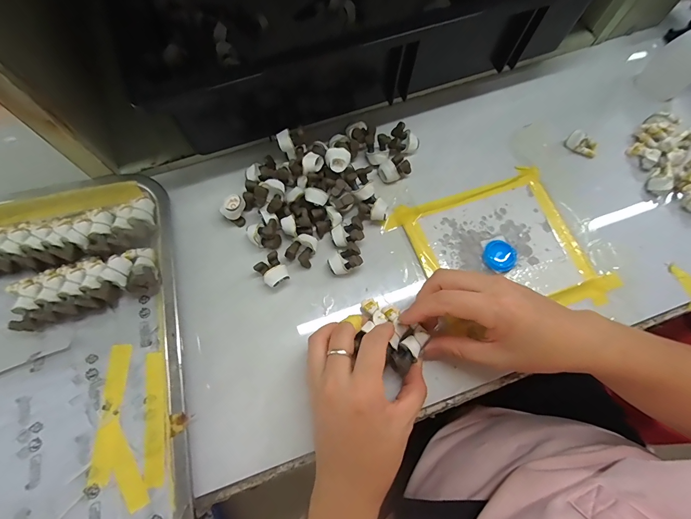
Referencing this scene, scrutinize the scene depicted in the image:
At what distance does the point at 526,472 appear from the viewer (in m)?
0.298

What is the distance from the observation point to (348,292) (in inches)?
12.36

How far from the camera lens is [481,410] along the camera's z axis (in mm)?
408

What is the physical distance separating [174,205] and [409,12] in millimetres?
329

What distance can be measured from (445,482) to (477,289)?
20.8 cm

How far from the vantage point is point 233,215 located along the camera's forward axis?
0.318m

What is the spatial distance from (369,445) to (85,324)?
0.836 feet

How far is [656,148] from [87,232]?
21.61 inches

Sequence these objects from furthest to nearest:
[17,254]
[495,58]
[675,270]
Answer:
[495,58], [675,270], [17,254]

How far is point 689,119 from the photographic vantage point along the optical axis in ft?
1.311

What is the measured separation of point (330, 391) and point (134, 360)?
17.4 cm

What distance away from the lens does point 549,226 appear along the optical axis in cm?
33.5

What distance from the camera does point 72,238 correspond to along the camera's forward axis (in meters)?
0.296

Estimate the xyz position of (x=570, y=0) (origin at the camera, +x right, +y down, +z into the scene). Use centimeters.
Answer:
(25.3, -29.1, 39.0)

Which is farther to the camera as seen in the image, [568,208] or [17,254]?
[568,208]

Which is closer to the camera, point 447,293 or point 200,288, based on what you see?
point 447,293

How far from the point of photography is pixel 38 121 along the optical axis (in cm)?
25.3

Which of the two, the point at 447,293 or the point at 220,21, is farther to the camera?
the point at 220,21

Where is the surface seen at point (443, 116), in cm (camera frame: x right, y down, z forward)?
(10.3, -15.0, 36.6)

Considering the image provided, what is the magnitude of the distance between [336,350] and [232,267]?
0.134m

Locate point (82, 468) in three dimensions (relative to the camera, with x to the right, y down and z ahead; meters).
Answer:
(-0.196, 0.156, 0.259)

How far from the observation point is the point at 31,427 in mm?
269

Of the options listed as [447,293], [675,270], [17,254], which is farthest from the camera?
[675,270]
